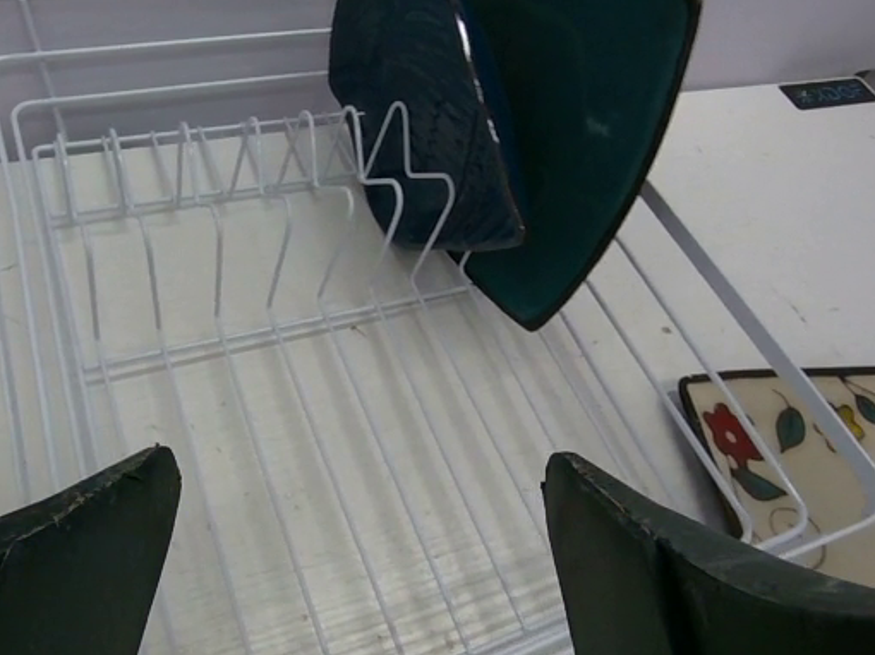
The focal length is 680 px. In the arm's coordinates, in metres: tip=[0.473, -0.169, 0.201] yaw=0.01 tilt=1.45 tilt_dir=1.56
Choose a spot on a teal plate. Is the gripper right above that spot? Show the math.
Teal plate: pixel (591, 48)
Spot straight below the gripper: (290, 641)
Error right in the image ≈ 0.101 m
Error up in the image ≈ 0.223 m
Image right, in the arm's axes = (cos(yaw), sin(yaw)) = (cos(0.01), sin(0.01)) = (1.000, 0.010)
Image up, in the arm's axes = (-sin(yaw), cos(yaw)) = (-0.010, 1.000)
Move = error right * image right + error up * image up = 0.101 * (1.000, 0.010) + 0.223 * (-0.010, 1.000) = (0.099, 0.224) m
Target = tip + move = (0.473, -0.169) + (0.099, 0.224) = (0.572, 0.055) m
Length of the move = sqrt(0.099^2 + 0.224^2) = 0.245 m
Lined up (within 0.02 m)? 0.245 >= 0.02, so no
